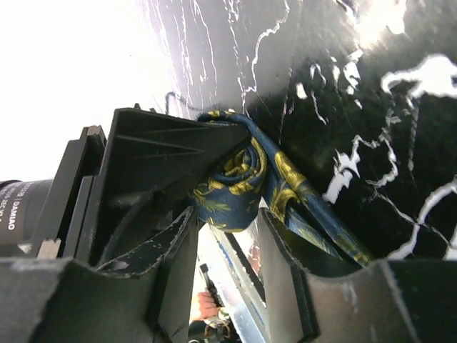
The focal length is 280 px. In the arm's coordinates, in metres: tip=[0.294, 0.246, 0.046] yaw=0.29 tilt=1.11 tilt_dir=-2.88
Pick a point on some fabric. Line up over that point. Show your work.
Fabric: pixel (260, 171)
Going straight down, the gripper lands at: (273, 191)
Offset right in the image: about -0.012 m
Offset up in the image: about 0.006 m
Image right, in the arm's axes = (cos(yaw), sin(yaw)) = (cos(0.29), sin(0.29)) = (0.958, 0.286)
Image up, in the arm's axes = (-sin(yaw), cos(yaw)) = (-0.286, 0.958)
Move = offset right * image right + offset up * image up = -0.012 * (0.958, 0.286) + 0.006 * (-0.286, 0.958) = (-0.013, 0.002) m
New position = tip + move = (0.294, 0.246) + (-0.013, 0.002) = (0.281, 0.248) m
Distance to move = sqrt((-0.013)^2 + 0.002^2) = 0.013 m
Lined up before the move (within 0.02 m)? 0.013 < 0.02, so yes
